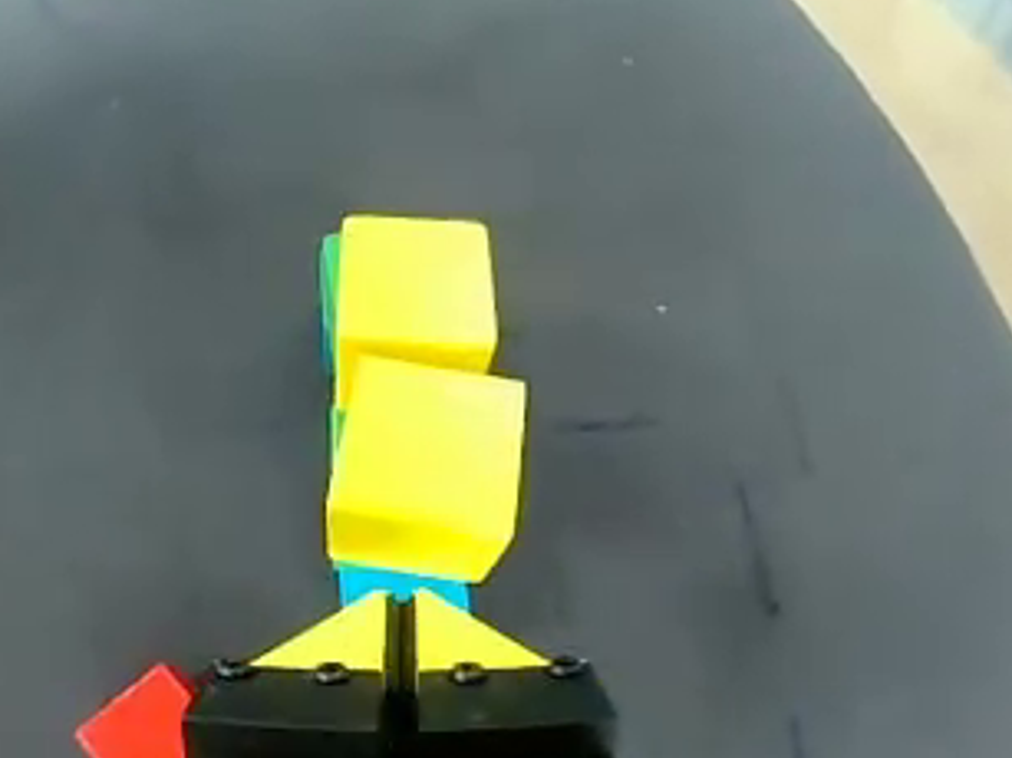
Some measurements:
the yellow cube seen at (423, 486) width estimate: 30 millimeters.
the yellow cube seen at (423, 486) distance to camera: 110 millimeters.
